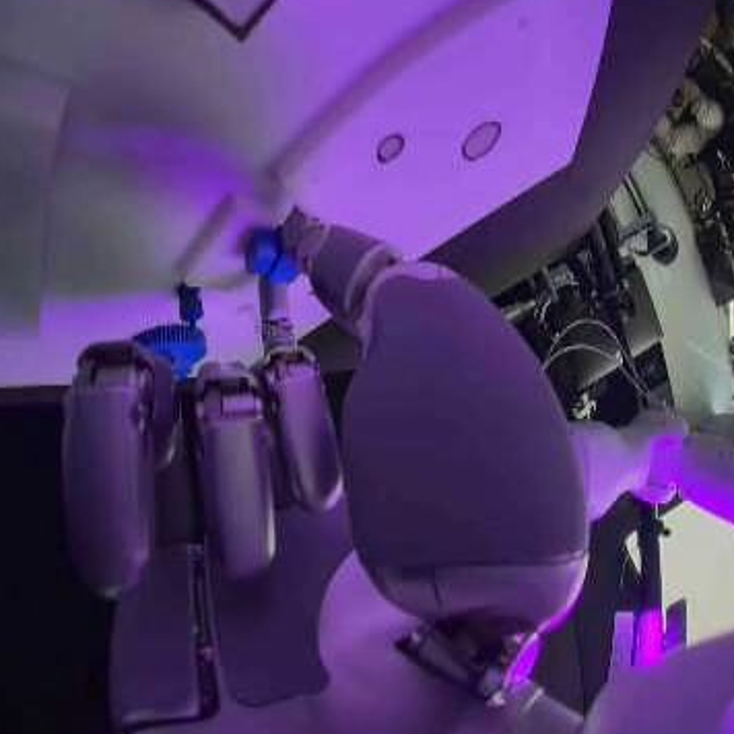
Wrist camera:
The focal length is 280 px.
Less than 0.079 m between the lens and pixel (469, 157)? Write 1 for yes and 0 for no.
0
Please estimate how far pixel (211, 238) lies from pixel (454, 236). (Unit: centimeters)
The distance from pixel (211, 238) to pixel (454, 236) is 18.5 cm.
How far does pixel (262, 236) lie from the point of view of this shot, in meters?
Measured from the camera, pixel (262, 236) is 0.112 m away.
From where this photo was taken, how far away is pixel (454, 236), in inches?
The distance between the lens and pixel (454, 236) is 8.5 in.
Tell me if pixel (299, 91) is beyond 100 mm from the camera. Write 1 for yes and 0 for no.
0
